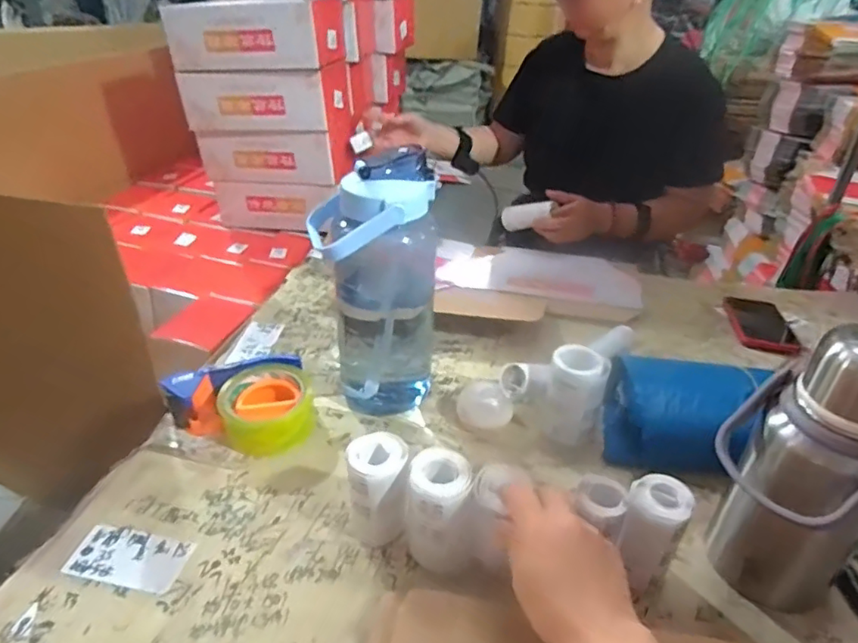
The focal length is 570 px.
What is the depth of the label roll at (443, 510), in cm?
48.1
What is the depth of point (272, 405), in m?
0.598
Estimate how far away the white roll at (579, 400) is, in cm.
60.7
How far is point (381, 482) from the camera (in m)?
0.474
